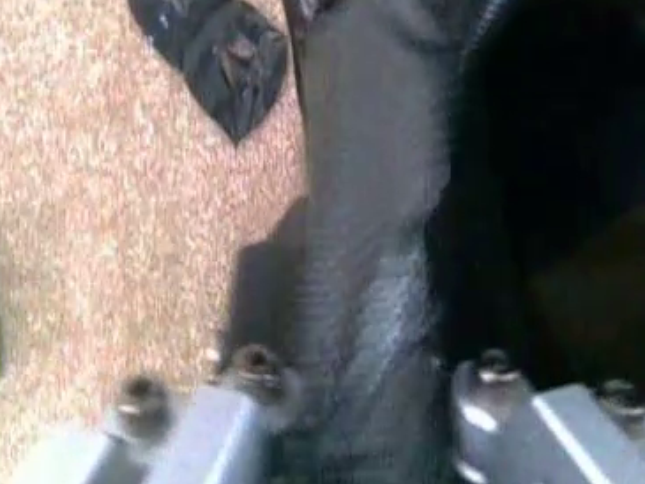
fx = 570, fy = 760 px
Report the depth value at the point at column 78, row 66. [mm] Roughly is fine. Return JSON.

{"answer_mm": 330}

how far the point at column 175, row 255 from the point at column 25, row 172
[mm] Roughly is fine. Return JSON.

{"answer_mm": 91}

Compute the norm of the vector from the point at column 96, row 41 to the point at column 78, row 66. [mm] Roughly is fine. Return JSON.

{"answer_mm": 16}

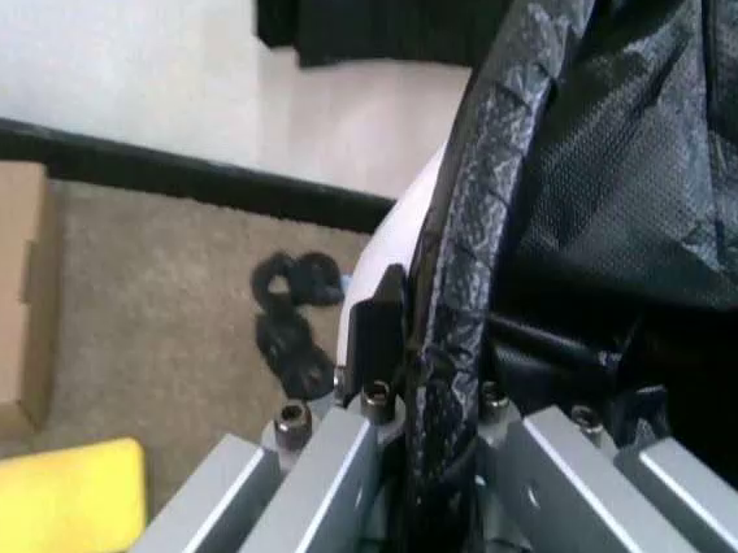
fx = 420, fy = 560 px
Report the depth value at the point at column 413, row 440. [mm] Roughly is fine. Return JSON.

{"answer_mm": 81}

how far the point at column 279, row 64 from the point at column 118, row 456
[mm] Roughly is fine. Return JSON.

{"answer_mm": 306}

Compute the norm of the vector from the point at column 8, row 177 to the point at column 100, row 548. [mm] Roughly is fine. Return JSON.

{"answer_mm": 272}

